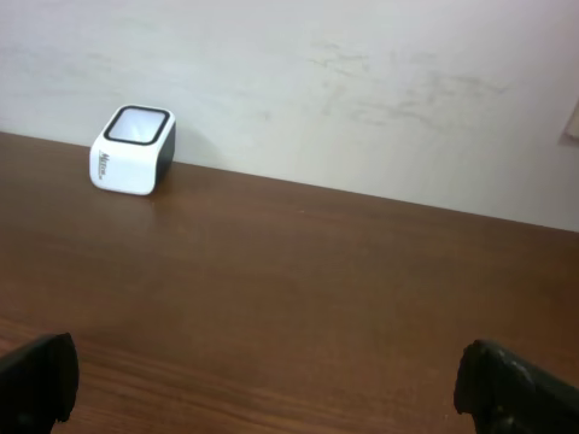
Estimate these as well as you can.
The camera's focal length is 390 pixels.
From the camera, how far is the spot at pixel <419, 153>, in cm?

59.8

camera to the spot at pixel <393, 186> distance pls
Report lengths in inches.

24.7

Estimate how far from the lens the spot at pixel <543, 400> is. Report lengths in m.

0.071

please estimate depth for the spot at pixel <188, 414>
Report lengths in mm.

260

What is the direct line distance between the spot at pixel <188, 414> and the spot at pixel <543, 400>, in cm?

24.2

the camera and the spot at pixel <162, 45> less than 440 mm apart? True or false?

false

